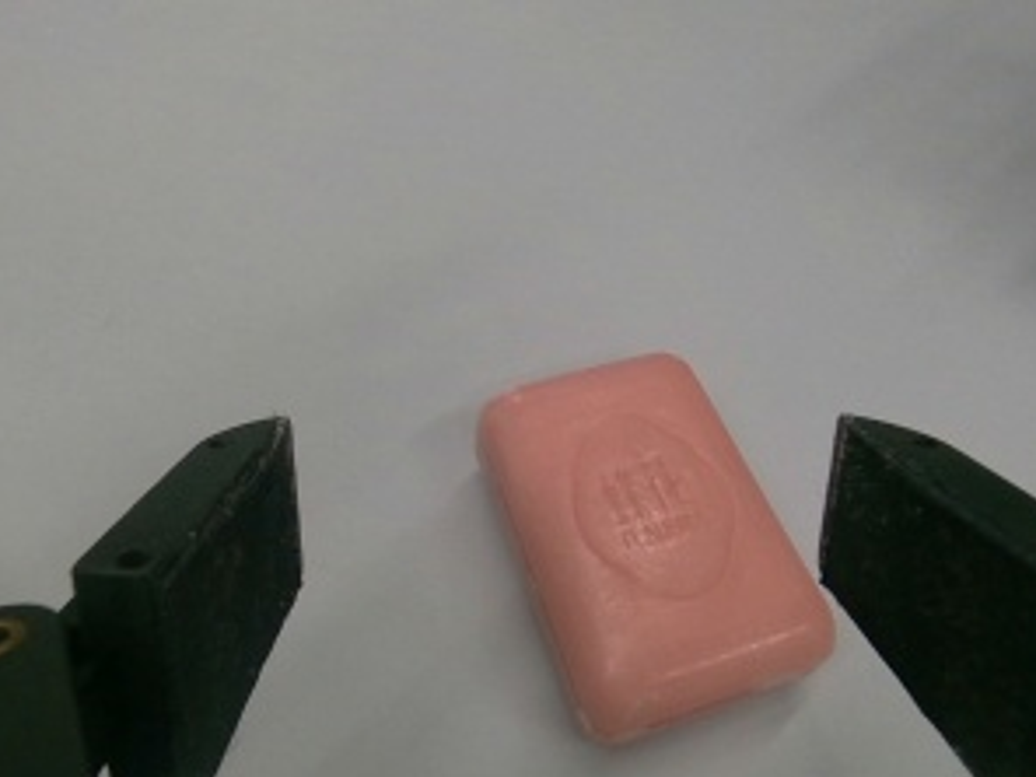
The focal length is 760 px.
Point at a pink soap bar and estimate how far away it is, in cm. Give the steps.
Location: (677, 589)
Endpoints: (591, 368), (719, 702)
Apparent size = √((719 - 591)² + (702 - 368)²) = 358 px
Real size ≈ 7.4 cm
Distance from the camera = focal length × real size / apparent size = 760 × 7.4 / 358 = 15.7 cm
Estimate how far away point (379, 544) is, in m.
0.177
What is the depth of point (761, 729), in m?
0.156
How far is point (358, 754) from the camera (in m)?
0.152
